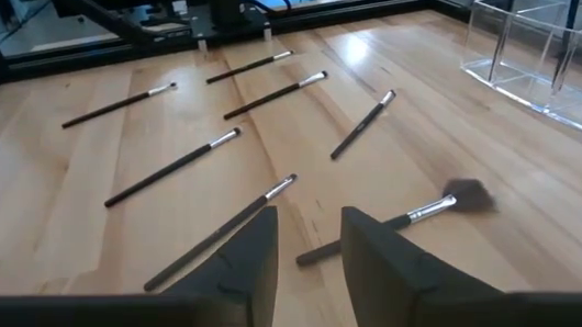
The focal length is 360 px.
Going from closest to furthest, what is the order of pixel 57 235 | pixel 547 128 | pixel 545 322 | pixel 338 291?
1. pixel 545 322
2. pixel 338 291
3. pixel 57 235
4. pixel 547 128

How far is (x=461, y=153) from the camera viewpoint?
1.010 ft

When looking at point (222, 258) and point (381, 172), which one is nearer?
point (222, 258)

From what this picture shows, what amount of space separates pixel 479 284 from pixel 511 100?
0.37 metres

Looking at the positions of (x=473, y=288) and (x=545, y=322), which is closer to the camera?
(x=545, y=322)

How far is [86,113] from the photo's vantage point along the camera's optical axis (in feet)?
1.36

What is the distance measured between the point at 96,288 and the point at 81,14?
0.45m

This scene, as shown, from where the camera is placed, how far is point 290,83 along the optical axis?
17.24 inches

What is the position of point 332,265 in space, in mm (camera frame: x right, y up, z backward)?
(26, -64, -227)

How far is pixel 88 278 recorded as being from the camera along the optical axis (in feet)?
0.75

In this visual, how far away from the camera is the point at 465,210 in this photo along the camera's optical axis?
0.841 feet

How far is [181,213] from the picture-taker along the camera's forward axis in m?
0.27

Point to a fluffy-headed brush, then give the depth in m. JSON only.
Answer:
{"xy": [412, 216], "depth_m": 0.252}

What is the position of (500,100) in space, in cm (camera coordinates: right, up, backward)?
(21.6, 6.5, -37.4)

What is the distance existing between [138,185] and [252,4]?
44.9cm

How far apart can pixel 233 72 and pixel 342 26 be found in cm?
23.2

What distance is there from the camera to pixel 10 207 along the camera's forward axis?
288mm

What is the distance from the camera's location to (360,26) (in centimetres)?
59.1
